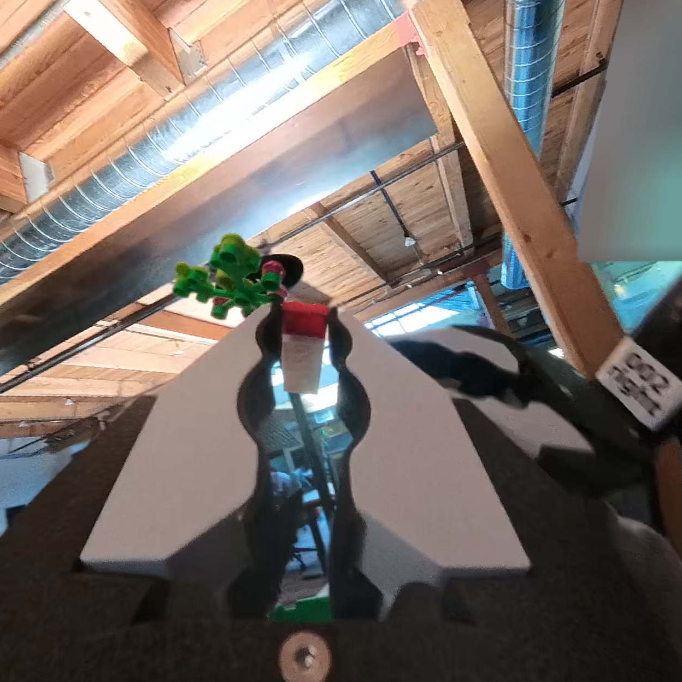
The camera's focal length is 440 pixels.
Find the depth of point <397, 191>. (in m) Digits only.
4.797
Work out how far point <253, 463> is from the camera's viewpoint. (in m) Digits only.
0.077
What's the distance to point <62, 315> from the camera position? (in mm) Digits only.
2896
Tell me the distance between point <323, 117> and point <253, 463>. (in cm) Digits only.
262.7
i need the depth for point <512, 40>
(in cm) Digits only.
228.6
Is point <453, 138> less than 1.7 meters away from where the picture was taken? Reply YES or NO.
NO
